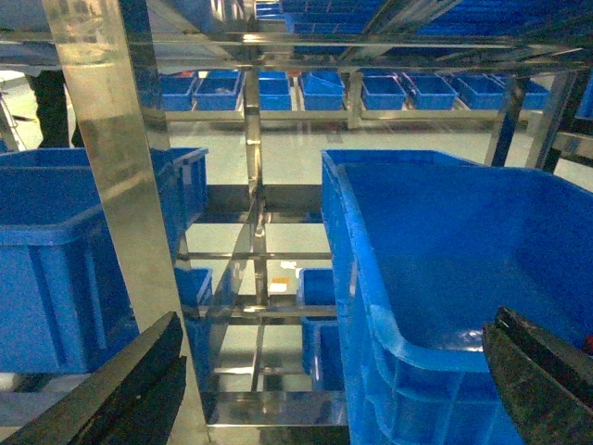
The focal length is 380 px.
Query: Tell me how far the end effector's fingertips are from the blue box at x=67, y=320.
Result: 37.9 cm.
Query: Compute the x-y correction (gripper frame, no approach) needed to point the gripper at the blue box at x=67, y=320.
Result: Left 24.5 cm, down 20.0 cm.
